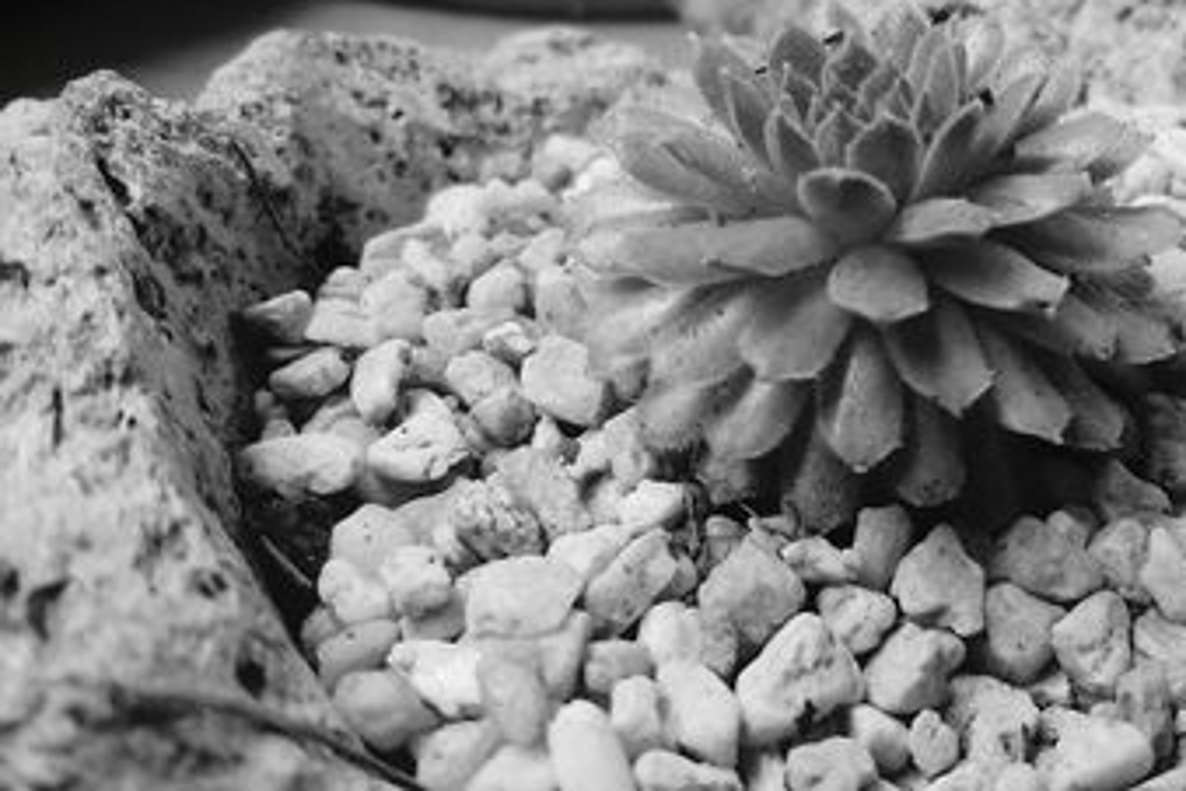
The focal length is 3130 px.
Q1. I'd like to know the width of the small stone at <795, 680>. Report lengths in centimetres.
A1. 0.9 centimetres

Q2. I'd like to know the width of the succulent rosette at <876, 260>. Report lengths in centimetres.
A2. 6.1 centimetres

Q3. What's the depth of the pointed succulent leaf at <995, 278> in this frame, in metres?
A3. 0.317 metres

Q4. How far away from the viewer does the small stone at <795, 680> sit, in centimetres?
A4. 31.4 centimetres

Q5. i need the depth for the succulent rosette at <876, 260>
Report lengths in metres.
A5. 0.316 metres

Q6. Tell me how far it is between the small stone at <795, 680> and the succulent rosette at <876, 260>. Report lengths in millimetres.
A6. 43 millimetres

